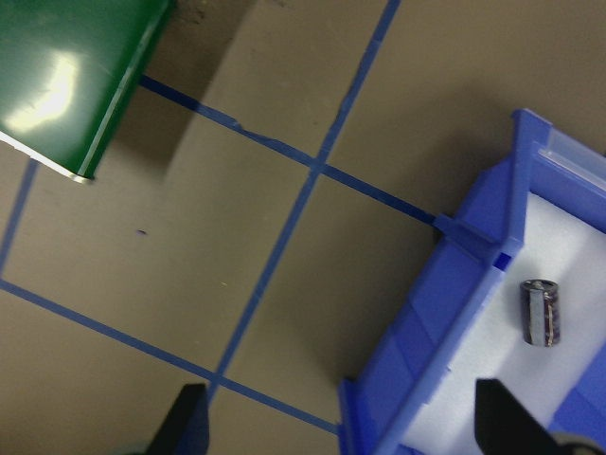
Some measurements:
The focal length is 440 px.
Estimate the camera's range to the capacitor. Give it in m. Just the number.
Answer:
0.401
Along whichever side is longest, how long is the capacitor? Give it in m. Just the number.
Answer:
0.063
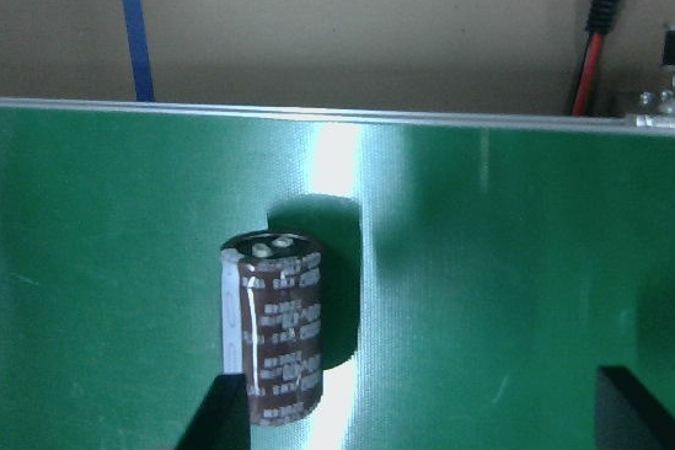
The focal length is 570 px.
Estimate the camera's range to the capacitor at column 269, row 268. Give it in m. Just the number.
Answer:
0.160
